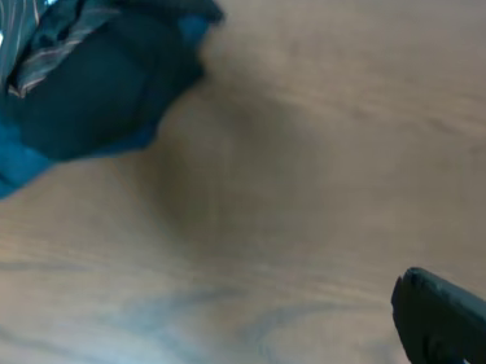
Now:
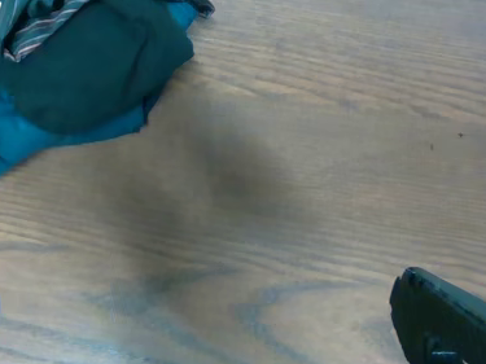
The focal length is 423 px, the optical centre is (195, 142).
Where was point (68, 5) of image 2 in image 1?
[72, 36]
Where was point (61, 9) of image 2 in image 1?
[66, 40]
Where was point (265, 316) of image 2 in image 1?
[269, 337]
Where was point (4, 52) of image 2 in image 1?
[8, 88]
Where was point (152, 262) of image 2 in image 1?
[160, 282]
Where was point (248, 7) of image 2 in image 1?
[260, 4]
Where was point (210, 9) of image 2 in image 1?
[221, 17]
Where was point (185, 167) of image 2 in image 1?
[194, 184]
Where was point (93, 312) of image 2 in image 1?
[104, 332]
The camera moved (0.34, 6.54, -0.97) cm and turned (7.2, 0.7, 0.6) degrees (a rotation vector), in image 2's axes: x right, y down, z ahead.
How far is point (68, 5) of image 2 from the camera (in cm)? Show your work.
Same point in image 1: (72, 36)
Lens distortion: small
Corrected for the turn = (72, 36) rotated by (-7.2, -0.7, -0.6) degrees = (68, 92)
Parallax in y = 92 - 5 = 87 px
Pixels from centre = 92 - 142 = -50 px
Depth = (focal length * move down - pixels from centre * move ahead) / parallax = (423 * 6.54 - (-50) * (-0.97)) / 87 = (2766.42 - 48.5) / 87 = 2717.92 / 87 = 31.2 cm
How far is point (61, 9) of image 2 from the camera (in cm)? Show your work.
Same point in image 1: (66, 40)
Lens distortion: small
Corrected for the turn = (66, 40) rotated by (-7.2, -0.7, -0.6) degrees = (62, 96)
Parallax in y = 96 - 9 = 87 px
Pixels from centre = 96 - 142 = -46 px
Depth = (focal length * move down - pixels from centre * move ahead) / parallax = (423 * 6.54 - (-46) * (-0.97)) / 87 = (2766.42 - 44.62) / 87 = 2721.8 / 87 = 31.3 cm
